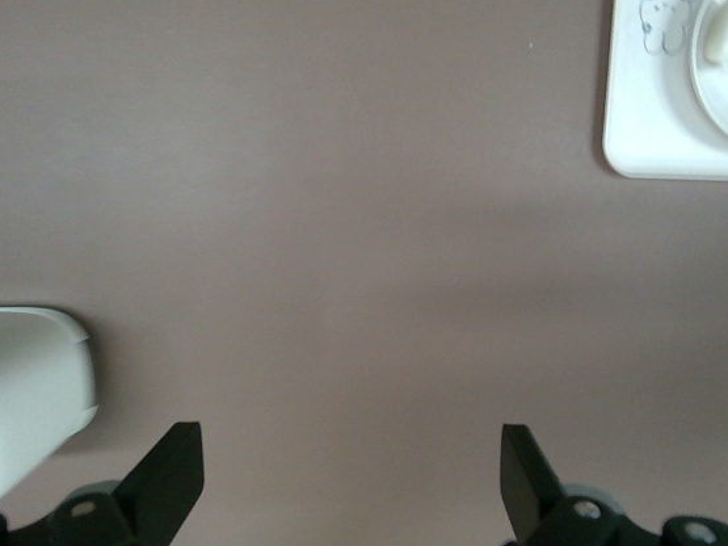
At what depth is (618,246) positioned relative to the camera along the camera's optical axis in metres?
0.525

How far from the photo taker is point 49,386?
453 millimetres

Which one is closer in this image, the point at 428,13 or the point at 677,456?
the point at 428,13

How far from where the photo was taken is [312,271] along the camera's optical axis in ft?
1.699

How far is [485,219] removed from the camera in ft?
1.691

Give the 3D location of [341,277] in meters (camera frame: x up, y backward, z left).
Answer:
(-0.004, -0.520, 0.022)

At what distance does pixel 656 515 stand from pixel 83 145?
73.8 cm

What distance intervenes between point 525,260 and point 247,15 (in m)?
0.364

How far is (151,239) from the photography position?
0.506m

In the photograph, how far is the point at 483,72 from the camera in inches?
19.29

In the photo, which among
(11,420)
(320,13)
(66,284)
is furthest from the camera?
(66,284)

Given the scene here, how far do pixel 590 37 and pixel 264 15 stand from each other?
319 millimetres

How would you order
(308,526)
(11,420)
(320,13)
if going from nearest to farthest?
(11,420) < (320,13) < (308,526)

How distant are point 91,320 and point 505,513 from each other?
1.618ft

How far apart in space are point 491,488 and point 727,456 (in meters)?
0.280

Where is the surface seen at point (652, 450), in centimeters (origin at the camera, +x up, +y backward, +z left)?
(-20.3, -56.9, -33.0)

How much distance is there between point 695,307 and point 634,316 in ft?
0.233

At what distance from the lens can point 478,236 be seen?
1.700ft

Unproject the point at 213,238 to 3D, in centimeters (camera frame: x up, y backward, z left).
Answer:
(3.5, -50.8, 14.9)

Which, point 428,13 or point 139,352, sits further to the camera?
point 139,352

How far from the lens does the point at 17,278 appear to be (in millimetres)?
509

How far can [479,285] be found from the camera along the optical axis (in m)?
0.527

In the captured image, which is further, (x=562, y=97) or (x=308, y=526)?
(x=308, y=526)
